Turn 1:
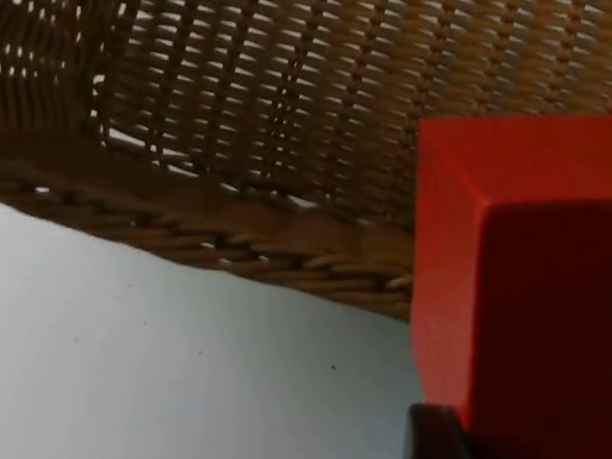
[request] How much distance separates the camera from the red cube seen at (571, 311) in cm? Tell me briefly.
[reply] Estimated at 10.5 cm.
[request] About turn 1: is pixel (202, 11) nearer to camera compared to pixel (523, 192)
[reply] No.
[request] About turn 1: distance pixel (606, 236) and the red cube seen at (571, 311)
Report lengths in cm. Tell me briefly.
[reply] Estimated: 1.1 cm.
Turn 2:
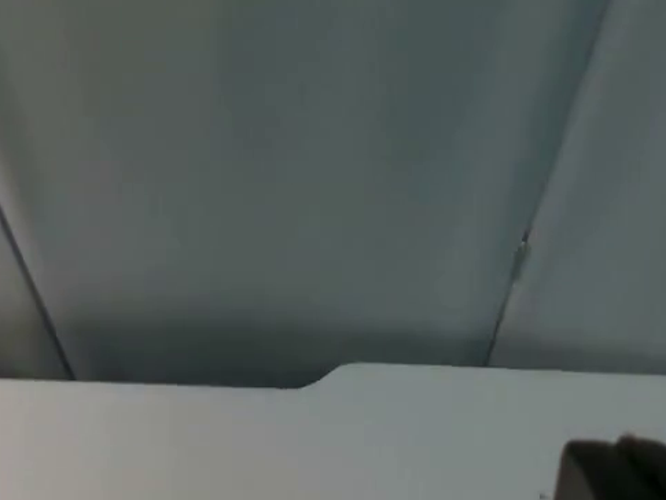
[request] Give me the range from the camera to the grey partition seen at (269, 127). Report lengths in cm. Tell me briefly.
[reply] The depth is 56.9 cm.
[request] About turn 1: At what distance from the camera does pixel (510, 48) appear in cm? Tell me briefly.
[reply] It's roughly 33.7 cm from the lens.
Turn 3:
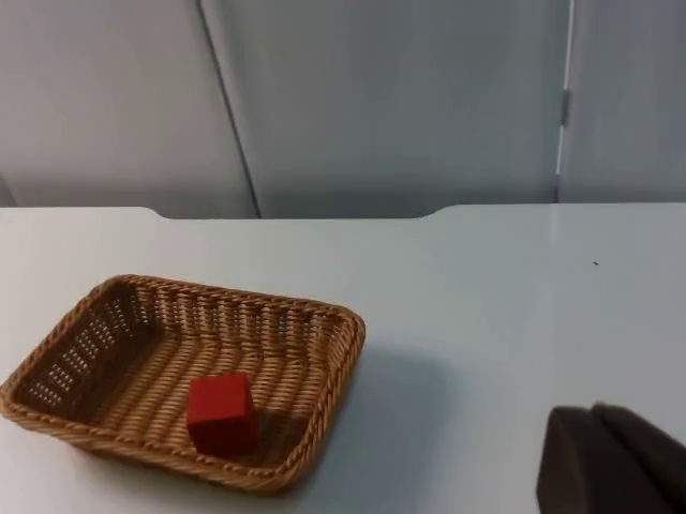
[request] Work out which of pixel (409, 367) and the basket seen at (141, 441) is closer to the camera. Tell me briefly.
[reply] The nearer one is the basket seen at (141, 441).
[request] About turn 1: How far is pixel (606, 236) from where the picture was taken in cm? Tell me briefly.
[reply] Roughly 10.2 cm.
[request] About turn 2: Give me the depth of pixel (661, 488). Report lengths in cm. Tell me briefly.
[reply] It's about 10.3 cm away.
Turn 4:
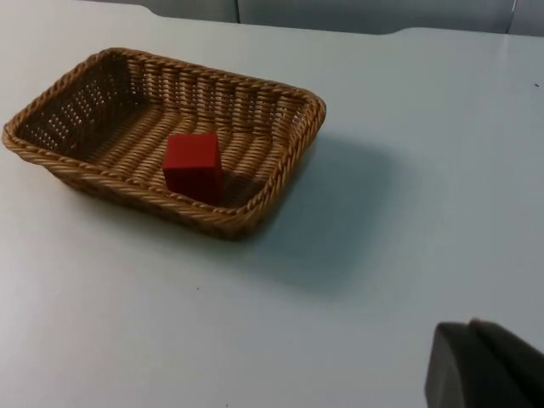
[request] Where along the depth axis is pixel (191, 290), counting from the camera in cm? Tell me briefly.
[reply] 47.7 cm.
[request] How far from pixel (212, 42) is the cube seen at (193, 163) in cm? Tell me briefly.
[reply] That's roughly 33.2 cm.
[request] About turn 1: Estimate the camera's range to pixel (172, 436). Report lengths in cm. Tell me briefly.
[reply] Its depth is about 36.3 cm.
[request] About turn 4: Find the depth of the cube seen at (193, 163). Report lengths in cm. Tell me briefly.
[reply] Maybe 50.5 cm.
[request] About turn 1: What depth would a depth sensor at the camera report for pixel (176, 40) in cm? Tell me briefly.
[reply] About 34.5 cm from the camera.
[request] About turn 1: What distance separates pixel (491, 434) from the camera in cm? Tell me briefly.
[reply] Depth: 11.0 cm.
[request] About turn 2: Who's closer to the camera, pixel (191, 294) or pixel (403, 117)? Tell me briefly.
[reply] Pixel (403, 117) is nearer.
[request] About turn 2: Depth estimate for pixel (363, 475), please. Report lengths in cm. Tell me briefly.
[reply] Roughly 68.2 cm from the viewpoint.
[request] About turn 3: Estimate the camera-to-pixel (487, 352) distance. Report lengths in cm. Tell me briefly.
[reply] 64.9 cm from the camera.
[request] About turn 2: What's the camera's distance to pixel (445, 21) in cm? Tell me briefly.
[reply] Its depth is about 50.1 cm.
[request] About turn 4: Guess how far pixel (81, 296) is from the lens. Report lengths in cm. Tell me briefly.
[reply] 48.2 cm.
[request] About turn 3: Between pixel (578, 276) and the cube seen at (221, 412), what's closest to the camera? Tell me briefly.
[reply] That's the cube seen at (221, 412).
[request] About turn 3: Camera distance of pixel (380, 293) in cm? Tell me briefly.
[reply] Approximately 73.9 cm.
